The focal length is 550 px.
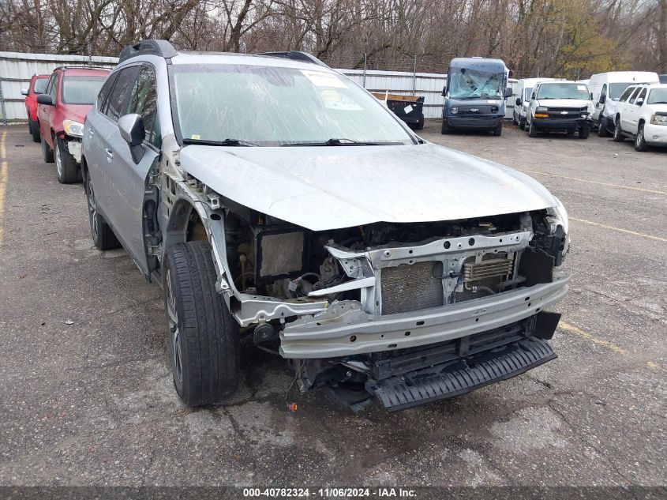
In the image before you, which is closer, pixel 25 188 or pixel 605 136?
pixel 25 188

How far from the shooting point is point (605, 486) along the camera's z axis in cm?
256

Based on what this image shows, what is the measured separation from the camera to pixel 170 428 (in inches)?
112

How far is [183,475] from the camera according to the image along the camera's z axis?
2518mm

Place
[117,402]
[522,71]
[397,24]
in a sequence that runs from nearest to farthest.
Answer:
[117,402] → [397,24] → [522,71]

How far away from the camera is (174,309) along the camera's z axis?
292 cm

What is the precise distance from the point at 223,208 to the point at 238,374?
877 mm

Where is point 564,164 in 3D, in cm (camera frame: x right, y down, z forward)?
(555, -205, 1329)

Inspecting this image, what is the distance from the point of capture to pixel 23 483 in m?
2.44

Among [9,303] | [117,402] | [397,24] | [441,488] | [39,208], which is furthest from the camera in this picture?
[397,24]

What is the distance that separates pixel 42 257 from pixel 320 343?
165 inches

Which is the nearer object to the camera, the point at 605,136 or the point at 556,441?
the point at 556,441

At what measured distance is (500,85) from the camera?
19281 mm

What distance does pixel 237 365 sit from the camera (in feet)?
9.35

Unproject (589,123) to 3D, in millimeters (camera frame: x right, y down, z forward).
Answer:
(8802, -4347, 19062)

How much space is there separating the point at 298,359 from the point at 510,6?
110 ft

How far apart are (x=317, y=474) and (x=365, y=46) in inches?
1010

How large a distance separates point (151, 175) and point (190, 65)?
0.92 meters

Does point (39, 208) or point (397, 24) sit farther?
point (397, 24)

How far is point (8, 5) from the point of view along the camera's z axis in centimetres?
1967

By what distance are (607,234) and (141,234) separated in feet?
18.6

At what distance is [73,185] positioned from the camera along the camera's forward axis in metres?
9.04

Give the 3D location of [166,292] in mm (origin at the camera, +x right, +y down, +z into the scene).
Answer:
(-956, 245, 3178)
